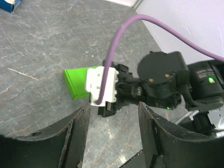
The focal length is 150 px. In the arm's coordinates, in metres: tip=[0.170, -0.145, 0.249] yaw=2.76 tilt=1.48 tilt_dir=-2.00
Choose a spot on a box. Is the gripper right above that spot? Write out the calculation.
Box: at (78, 82)
Where the gripper would land: (58, 148)
Offset right in the image ≈ 0.014 m
Offset up in the image ≈ 0.167 m
Image right, in the arm's axes = (cos(yaw), sin(yaw)) = (cos(2.76), sin(2.76)) = (-0.928, 0.372)
Image up, in the arm's axes = (-sin(yaw), cos(yaw)) = (-0.372, -0.928)
Move = offset right × image right + offset up × image up = 0.014 × (-0.928, 0.372) + 0.167 × (-0.372, -0.928) = (-0.075, -0.150) m
New position = tip + move = (0.170, -0.145) + (-0.075, -0.150) = (0.095, -0.295) m
Distance to move = √((-0.075)² + (-0.150)²) = 0.168 m
Lined up (within 0.02 m)? 0.168 ≥ 0.02, so no
